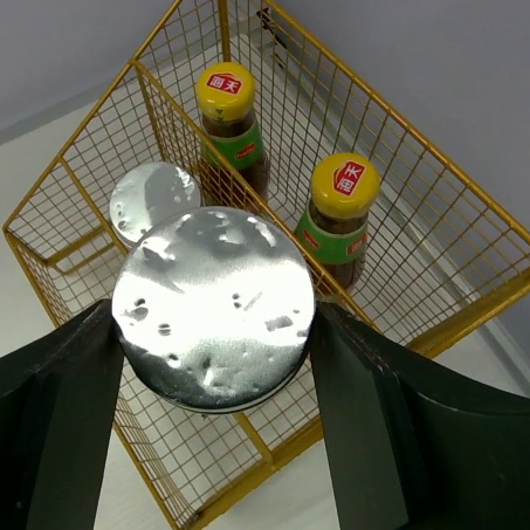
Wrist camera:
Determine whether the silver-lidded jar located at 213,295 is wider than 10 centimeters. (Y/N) N
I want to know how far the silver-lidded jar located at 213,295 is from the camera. 5.0 inches
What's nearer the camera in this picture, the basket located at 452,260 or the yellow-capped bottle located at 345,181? the yellow-capped bottle
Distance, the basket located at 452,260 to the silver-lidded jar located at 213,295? 15.9 inches
